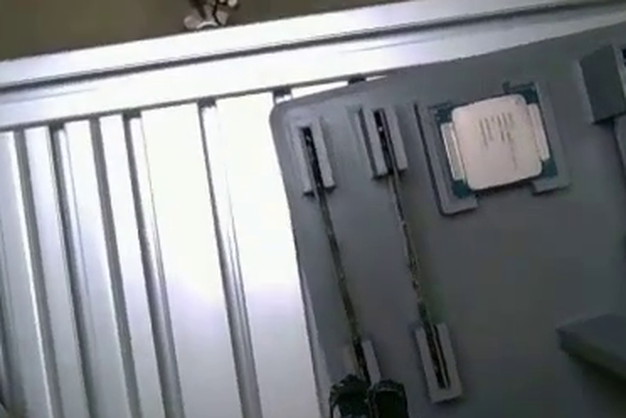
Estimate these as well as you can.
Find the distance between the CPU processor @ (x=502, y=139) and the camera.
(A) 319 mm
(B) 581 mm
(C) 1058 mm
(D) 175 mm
(A) 319 mm
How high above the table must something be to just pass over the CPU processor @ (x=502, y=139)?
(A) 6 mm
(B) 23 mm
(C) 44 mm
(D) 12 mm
(B) 23 mm
